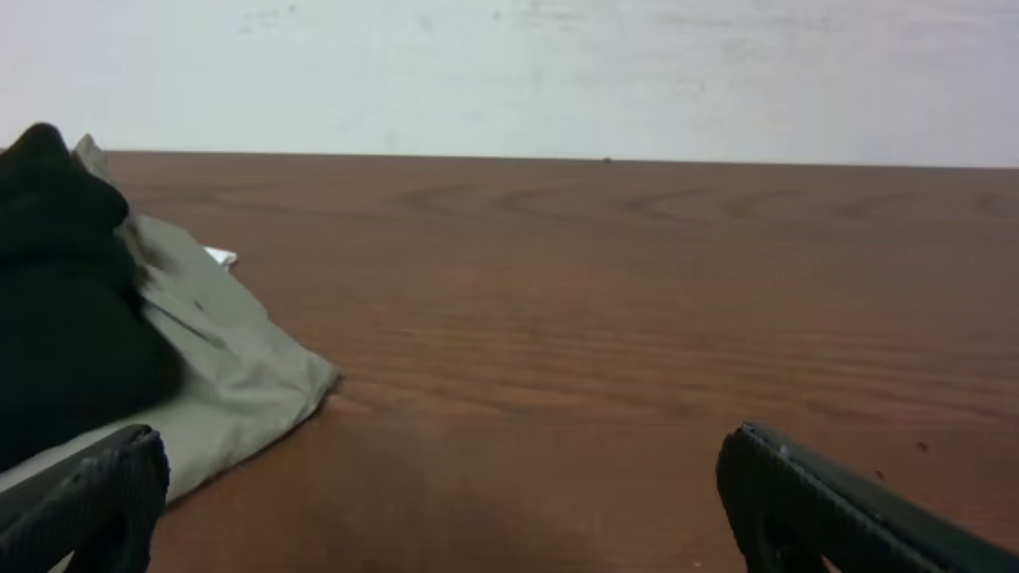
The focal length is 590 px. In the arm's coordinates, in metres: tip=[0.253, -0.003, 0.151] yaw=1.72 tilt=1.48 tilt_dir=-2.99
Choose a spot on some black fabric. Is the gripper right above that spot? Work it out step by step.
Black fabric: at (15, 355)
Spot straight below the gripper: below the picture
Error right in the picture ≈ -0.172 m
Error up in the picture ≈ 0.118 m
Picture right, in the arm's axes = (cos(yaw), sin(yaw)) = (cos(1.72), sin(1.72)) = (-0.149, 0.989)
Picture up, in the arm's axes = (-sin(yaw), cos(yaw)) = (-0.989, -0.149)
Move = error right · picture right + error up · picture up = -0.172 · (-0.149, 0.989) + 0.118 · (-0.989, -0.149) = (-0.091, -0.188) m
New position = tip + move = (0.253, -0.003) + (-0.091, -0.188) = (0.162, -0.191) m
Distance to move = √((-0.091)² + (-0.188)²) = 0.209 m
Lined up (within 0.02 m)? 0.209 ≥ 0.02, so no
